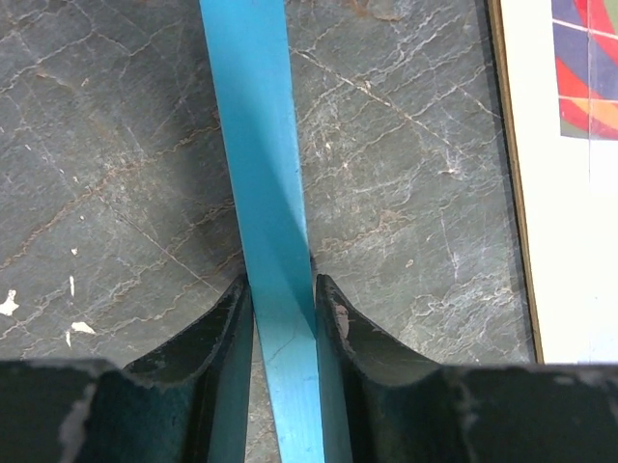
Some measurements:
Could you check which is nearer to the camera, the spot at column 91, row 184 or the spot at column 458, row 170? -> It looks like the spot at column 91, row 184 is nearer.
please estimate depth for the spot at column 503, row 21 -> I'd estimate 0.127 m.
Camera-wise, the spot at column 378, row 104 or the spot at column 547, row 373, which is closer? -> Going with the spot at column 547, row 373.
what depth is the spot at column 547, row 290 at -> It's about 0.176 m away.
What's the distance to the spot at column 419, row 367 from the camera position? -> Its depth is about 0.072 m.
